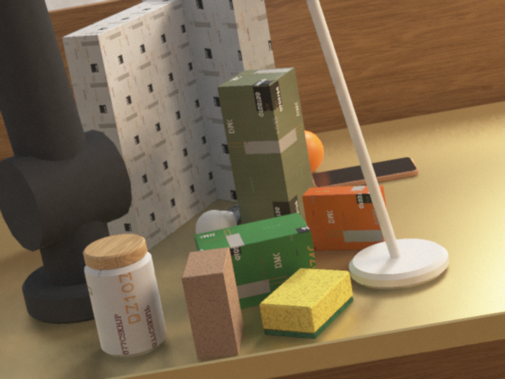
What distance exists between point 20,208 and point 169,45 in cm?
35.4

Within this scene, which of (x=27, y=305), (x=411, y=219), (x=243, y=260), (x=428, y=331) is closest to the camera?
(x=428, y=331)

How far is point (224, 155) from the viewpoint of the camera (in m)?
1.725

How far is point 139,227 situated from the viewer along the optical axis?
5.234ft

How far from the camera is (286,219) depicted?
1419 millimetres

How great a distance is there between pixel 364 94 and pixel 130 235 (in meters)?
0.793

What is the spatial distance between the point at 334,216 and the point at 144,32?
34.7 centimetres

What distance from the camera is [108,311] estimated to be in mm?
1297

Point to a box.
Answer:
[342,218]

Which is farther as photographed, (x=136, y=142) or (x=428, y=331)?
(x=136, y=142)

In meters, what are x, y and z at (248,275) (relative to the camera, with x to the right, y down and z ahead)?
(-0.004, 0.094, 1.377)

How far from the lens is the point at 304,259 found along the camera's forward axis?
4.534 feet

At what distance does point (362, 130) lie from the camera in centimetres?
197.2

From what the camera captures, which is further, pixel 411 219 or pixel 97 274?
pixel 411 219

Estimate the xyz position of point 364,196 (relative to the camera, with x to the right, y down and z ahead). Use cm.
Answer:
(13.0, 0.8, 146.8)

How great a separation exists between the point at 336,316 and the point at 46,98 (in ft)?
1.304

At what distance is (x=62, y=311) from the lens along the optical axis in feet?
4.665

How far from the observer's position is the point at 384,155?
72.01 inches
